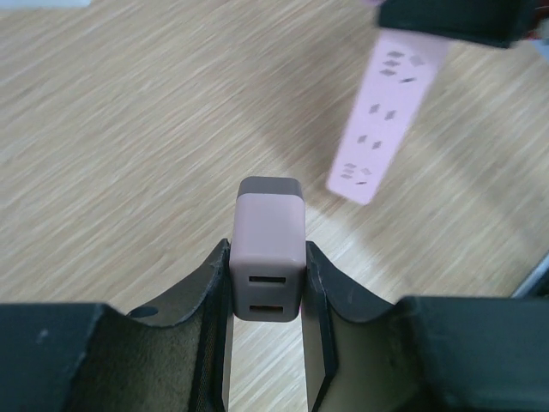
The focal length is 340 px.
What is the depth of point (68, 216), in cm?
32.7
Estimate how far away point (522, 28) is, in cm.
16.8
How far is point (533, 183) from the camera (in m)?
0.406
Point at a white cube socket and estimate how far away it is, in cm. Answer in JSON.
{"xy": [268, 262], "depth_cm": 11.0}
